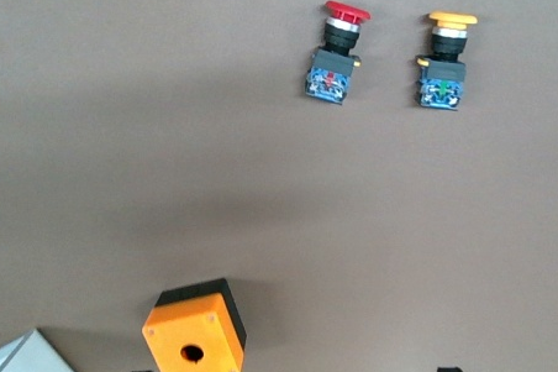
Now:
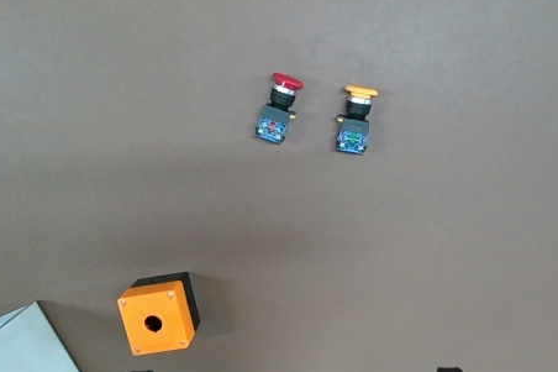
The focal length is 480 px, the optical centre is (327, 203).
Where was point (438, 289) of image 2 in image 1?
[544, 273]
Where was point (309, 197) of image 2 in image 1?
[379, 170]
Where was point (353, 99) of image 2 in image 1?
[442, 31]
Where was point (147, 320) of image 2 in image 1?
[184, 350]
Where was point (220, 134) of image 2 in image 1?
[254, 94]
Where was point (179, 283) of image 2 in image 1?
[219, 298]
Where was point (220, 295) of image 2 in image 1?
[269, 302]
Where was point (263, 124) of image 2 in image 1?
[317, 77]
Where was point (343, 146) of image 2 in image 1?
[429, 100]
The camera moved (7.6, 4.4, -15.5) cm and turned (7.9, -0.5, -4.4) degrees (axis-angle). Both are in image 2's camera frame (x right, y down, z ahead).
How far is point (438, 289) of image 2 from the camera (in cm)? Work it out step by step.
In image 1: (544, 273)
Lens distortion: small
Without the rotation = (544, 273) rotated by (-7.9, 0.5, 4.4) degrees = (547, 360)
Parallax in x = 547 - 438 = 109 px
Pixels from centre = 547 - 327 = 220 px
Depth = (focal length * move right - pixels from centre * move ahead) / parallax = (480 * 7.6 - 220 * (-15.5)) / 109 = (3648 - (-3410)) / 109 = 7058 / 109 = 64.8 cm
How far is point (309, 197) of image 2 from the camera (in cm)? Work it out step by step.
In image 1: (379, 170)
Lens distortion: small
Without the rotation = (379, 170) rotated by (-7.9, 0.5, 4.4) degrees = (383, 240)
Parallax in x = 383 - 309 = 74 px
Pixels from centre = 383 - 327 = 56 px
Depth = (focal length * move right - pixels from centre * move ahead) / parallax = (480 * 7.6 - 56 * (-15.5)) / 74 = (3648 - (-868)) / 74 = 4516 / 74 = 61.0 cm
